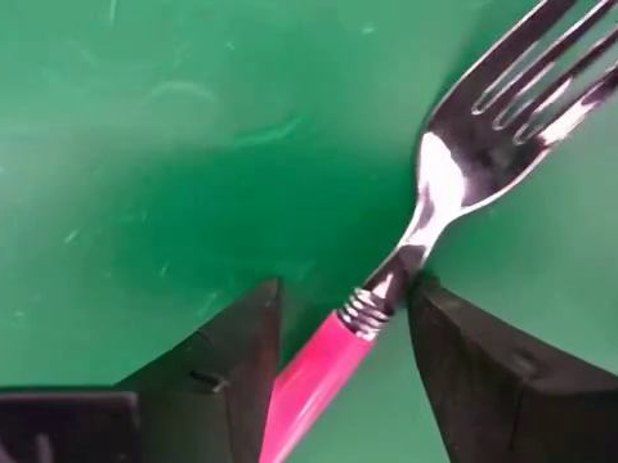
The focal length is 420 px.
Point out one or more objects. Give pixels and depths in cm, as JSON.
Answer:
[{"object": "fork", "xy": [446, 193], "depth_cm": 9.9}]

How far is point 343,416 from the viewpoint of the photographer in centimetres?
11.8

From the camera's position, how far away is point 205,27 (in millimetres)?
92

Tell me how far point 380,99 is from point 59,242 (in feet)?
0.293

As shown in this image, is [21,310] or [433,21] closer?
[433,21]

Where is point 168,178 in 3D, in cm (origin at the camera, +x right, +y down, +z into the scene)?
(-3.4, -1.3, 10.3)

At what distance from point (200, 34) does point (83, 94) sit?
0.032 meters

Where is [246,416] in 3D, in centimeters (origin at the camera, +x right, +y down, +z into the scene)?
(-1.1, 3.1, 7.2)

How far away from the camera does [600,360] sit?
0.117 meters

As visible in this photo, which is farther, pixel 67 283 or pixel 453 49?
pixel 67 283

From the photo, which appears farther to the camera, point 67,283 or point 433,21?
point 67,283

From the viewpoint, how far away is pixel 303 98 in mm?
96

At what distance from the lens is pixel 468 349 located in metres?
0.071

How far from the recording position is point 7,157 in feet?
0.342

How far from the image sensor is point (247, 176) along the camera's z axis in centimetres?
10.2

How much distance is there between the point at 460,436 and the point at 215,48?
9.4cm

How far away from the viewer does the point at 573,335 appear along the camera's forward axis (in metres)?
0.114

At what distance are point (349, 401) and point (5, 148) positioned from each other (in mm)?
110
